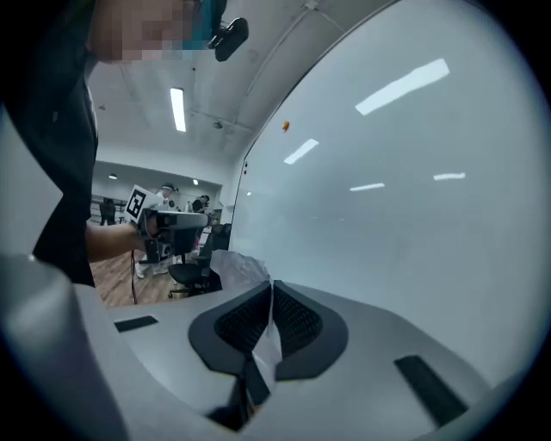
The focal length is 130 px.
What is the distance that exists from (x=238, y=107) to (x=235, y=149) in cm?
160.4

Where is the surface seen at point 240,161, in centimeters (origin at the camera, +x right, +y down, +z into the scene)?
(-86.6, -142.1, 296.2)

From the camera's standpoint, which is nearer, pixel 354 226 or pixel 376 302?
pixel 376 302

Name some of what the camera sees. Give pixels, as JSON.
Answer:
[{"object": "paper", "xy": [232, 265]}]

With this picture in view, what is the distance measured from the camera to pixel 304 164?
0.738 feet

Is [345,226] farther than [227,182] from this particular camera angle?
No

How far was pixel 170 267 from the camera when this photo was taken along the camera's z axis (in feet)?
4.456

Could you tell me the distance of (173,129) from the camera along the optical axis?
2612 mm

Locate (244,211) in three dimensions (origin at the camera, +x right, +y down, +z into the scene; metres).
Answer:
(-0.157, -0.039, 0.624)

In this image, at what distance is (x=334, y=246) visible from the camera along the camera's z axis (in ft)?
0.483

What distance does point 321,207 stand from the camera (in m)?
0.176

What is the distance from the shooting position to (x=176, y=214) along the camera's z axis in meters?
0.208

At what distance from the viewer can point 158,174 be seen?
316.2 cm

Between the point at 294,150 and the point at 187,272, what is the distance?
181.8 centimetres

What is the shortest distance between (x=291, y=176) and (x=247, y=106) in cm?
242.1

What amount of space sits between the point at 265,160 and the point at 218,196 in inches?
169.54

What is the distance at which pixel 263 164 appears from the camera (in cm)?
46.2

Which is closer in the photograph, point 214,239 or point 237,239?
point 237,239
